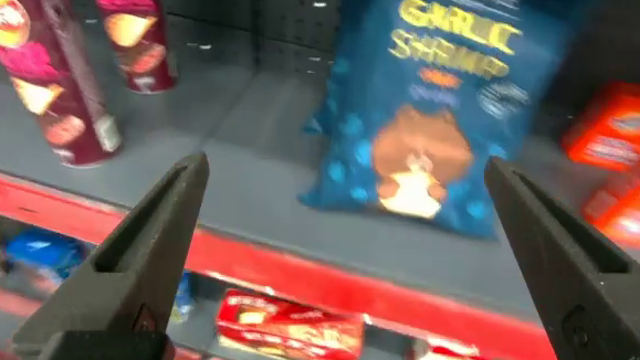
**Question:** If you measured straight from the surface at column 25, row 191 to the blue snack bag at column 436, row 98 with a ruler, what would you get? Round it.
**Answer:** Roughly 41 cm.

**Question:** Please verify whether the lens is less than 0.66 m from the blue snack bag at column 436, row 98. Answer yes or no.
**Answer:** Yes.

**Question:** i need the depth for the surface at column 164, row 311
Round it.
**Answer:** Roughly 9 cm.

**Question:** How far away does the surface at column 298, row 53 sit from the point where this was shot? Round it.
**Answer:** Roughly 53 cm.

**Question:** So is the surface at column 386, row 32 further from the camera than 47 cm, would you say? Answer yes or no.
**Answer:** No.

